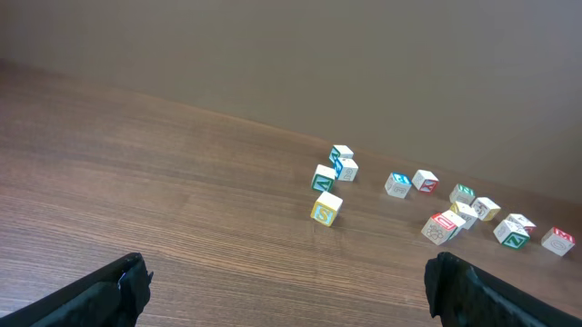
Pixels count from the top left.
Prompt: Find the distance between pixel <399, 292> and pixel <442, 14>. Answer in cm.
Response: 47.5 centimetres.

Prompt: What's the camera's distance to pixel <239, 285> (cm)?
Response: 28.4 centimetres.

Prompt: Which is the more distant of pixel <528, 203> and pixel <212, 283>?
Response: Pixel <528, 203>.

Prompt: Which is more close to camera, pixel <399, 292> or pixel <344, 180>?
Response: Pixel <399, 292>.

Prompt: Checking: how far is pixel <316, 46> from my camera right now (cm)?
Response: 54.9 centimetres.

